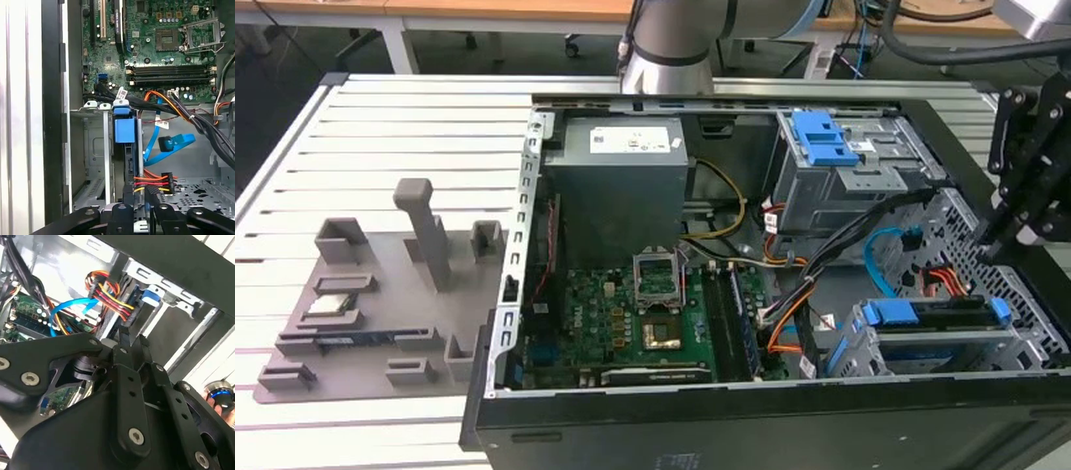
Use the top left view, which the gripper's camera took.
Which is the far one, the disk at (123,128) or pixel (103,60)?
A. the disk at (123,128)
B. pixel (103,60)
B. pixel (103,60)
depth from camera for pixel (21,175)
A. 2.615 m
B. 0.730 m
C. 1.382 m
D. 0.386 m
D. 0.386 m
Is the distance from the camera to pixel (96,97) greater than the distance to pixel (97,126)?
A. Yes
B. No
B. No
Report the depth value at pixel (5,57).
A. 0.400 m
B. 1.212 m
C. 0.696 m
A. 0.400 m
Range to pixel (187,133)?
A. 0.364 m
B. 0.235 m
A. 0.364 m
If I'm looking through this camera, how far away is pixel (21,134)?
A. 0.390 m
B. 0.041 m
C. 0.184 m
D. 0.087 m
A. 0.390 m
